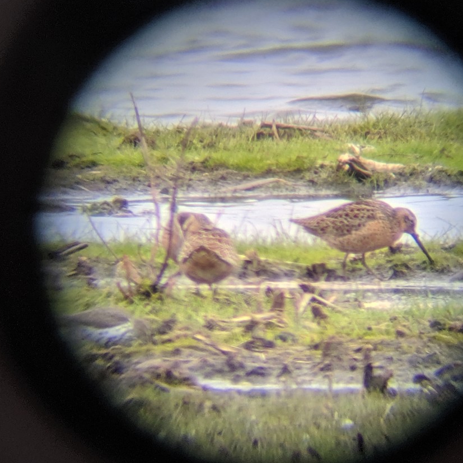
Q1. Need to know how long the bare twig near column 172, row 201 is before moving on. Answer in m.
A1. Roughly 0.30 m at its longest.

